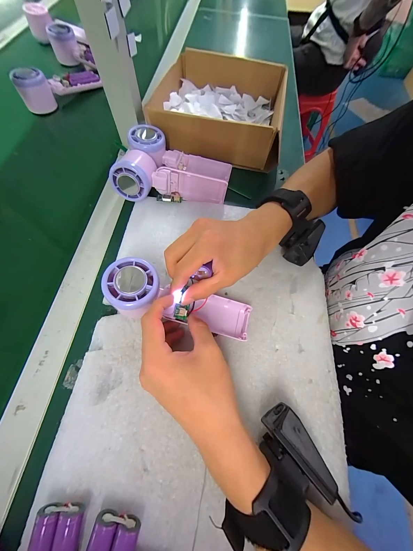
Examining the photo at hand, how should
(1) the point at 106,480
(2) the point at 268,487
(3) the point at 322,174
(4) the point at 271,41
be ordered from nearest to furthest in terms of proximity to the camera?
(2) the point at 268,487 → (1) the point at 106,480 → (3) the point at 322,174 → (4) the point at 271,41

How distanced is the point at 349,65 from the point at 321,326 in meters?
1.276

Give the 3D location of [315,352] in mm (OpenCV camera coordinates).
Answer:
(127, 89, 244)

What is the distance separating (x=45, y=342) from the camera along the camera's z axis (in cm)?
24.6

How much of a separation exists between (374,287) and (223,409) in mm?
184

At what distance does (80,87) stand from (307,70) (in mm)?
1037

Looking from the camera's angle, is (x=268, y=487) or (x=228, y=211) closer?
(x=268, y=487)

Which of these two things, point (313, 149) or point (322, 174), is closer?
point (322, 174)

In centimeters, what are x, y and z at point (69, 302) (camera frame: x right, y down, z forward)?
(-17.3, 3.5, 26.6)

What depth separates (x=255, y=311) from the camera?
26.3 centimetres

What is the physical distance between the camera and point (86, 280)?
0.915 ft

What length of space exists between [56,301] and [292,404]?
303 millimetres

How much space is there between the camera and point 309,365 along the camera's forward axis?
23.8cm

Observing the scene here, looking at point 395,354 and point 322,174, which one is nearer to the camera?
point 395,354

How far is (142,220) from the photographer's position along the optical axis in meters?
0.313

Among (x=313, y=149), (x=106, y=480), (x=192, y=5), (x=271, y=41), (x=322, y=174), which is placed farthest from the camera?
(x=313, y=149)

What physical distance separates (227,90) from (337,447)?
1.945 ft

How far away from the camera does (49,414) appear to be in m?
0.220

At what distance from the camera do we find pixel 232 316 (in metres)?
0.255

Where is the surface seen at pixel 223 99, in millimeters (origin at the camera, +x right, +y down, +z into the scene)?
(34, -353, 422)

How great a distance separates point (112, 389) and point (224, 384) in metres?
0.128

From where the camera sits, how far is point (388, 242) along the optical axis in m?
0.192

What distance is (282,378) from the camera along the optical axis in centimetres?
23.3
